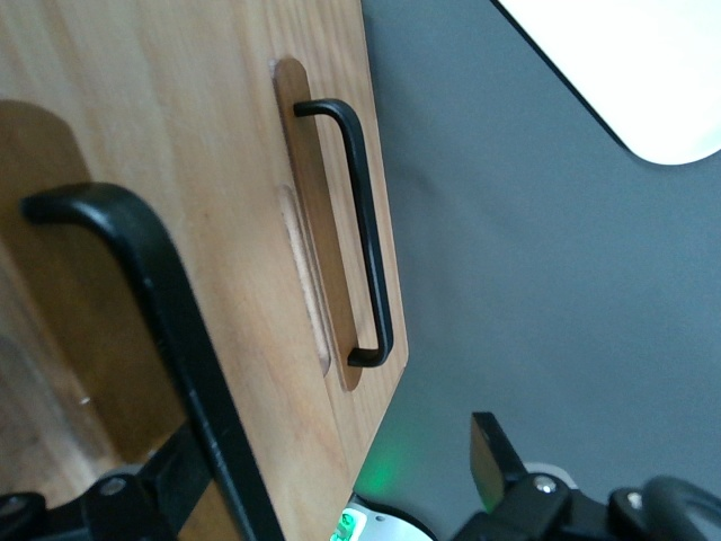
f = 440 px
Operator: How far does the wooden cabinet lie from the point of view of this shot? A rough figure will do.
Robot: Depth: 0.15 m.
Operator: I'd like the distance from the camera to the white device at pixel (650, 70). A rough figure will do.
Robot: The depth is 0.27 m.
